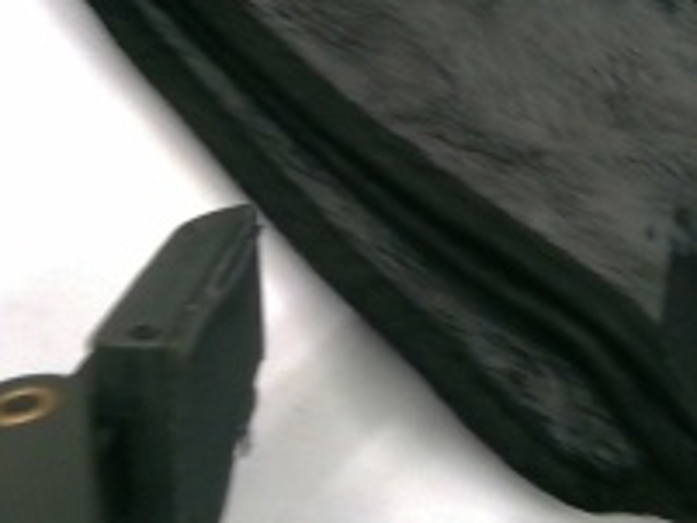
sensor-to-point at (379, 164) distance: 15 cm
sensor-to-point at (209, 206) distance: 16 cm
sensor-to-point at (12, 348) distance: 14 cm
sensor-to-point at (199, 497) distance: 7 cm
